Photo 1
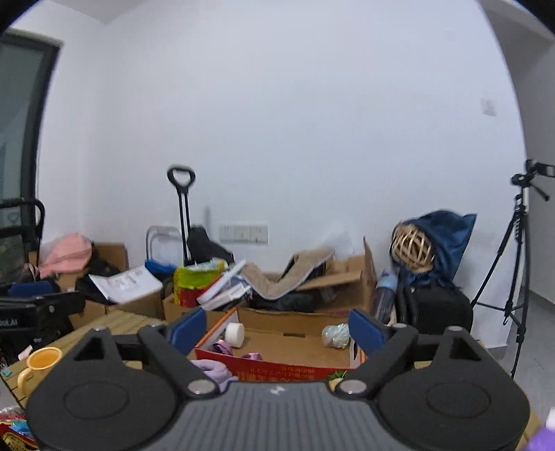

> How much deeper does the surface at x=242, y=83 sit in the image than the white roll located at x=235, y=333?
535 mm.
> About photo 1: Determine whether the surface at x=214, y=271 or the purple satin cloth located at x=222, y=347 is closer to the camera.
The purple satin cloth located at x=222, y=347.
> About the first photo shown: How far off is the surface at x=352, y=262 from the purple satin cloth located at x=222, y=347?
690 mm.
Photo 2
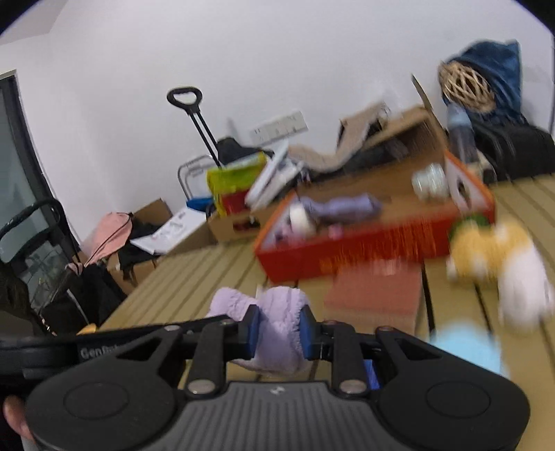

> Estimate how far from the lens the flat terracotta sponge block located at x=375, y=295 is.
249 mm.
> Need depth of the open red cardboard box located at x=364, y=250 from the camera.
301 mm.
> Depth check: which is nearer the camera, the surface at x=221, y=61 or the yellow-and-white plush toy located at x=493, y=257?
The yellow-and-white plush toy located at x=493, y=257.
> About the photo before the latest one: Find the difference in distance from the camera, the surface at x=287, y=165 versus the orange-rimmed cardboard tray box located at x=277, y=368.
712 mm.
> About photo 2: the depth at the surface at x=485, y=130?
387 mm.
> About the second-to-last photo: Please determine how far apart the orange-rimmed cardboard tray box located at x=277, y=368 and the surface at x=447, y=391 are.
426 mm.
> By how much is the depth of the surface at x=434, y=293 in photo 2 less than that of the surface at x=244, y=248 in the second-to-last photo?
1023 mm.
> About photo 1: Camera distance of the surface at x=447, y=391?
47 mm.
